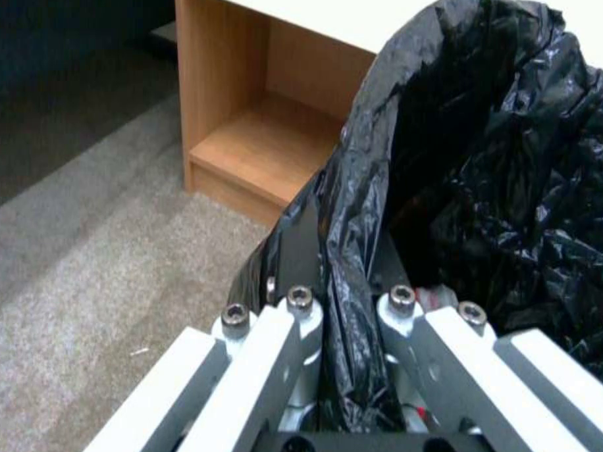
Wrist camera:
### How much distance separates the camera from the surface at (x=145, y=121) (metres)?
Approximately 0.731 m.

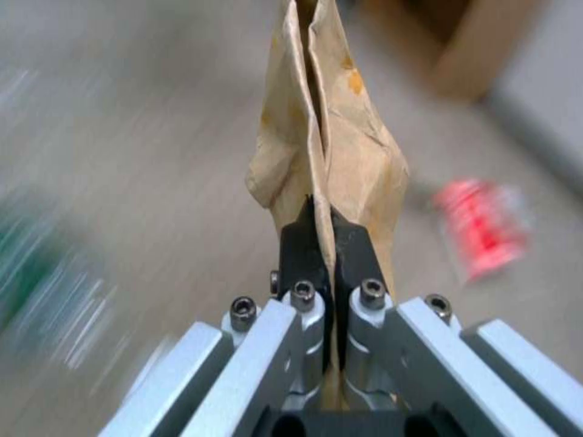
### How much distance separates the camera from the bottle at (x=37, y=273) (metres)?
Approximately 0.303 m.

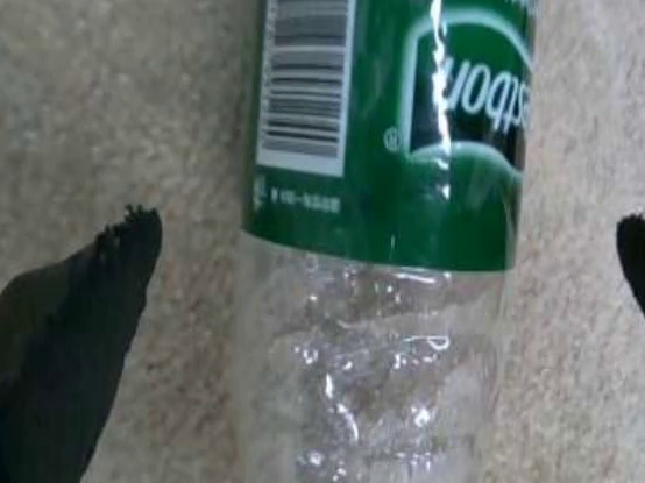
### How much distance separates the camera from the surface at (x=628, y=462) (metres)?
Approximately 0.220 m.

